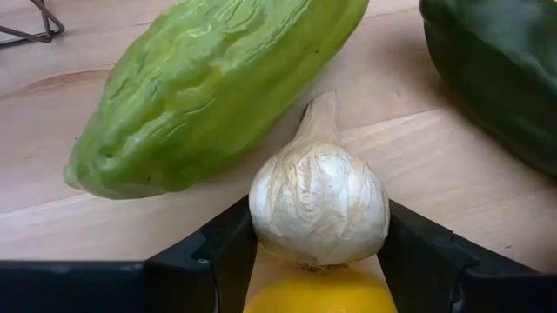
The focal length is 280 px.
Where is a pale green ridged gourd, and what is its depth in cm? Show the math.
Pixel: (209, 87)
Edges: (147, 30), (265, 132)
Span in the image = √((265 - 147)² + (132 - 30)²) = 156 px
Physical span ≈ 4.7 cm
Depth = focal length × physical span / span in the image = 280 × 4.7 / 156 = 8.4 cm
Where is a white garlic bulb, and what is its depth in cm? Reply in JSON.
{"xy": [318, 204], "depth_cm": 8.6}
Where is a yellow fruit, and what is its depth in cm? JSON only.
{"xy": [318, 295], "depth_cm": 9.1}
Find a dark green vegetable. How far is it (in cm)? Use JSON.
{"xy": [496, 70], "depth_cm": 10.1}
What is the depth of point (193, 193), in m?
0.12
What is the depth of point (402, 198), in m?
0.13
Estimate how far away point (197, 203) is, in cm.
12.1
